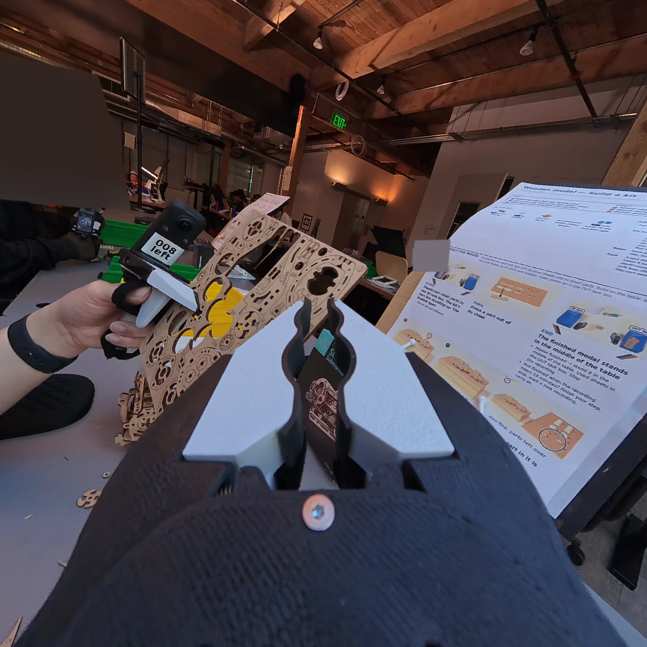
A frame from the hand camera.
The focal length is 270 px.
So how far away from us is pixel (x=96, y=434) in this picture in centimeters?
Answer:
39.6
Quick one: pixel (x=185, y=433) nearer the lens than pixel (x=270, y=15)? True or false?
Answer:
True
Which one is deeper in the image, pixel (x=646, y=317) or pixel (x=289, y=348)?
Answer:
pixel (x=646, y=317)
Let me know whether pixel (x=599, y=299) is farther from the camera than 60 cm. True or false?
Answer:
False
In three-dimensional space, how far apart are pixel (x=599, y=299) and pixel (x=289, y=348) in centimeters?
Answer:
36.8
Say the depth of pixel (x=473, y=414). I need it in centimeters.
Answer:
7.3
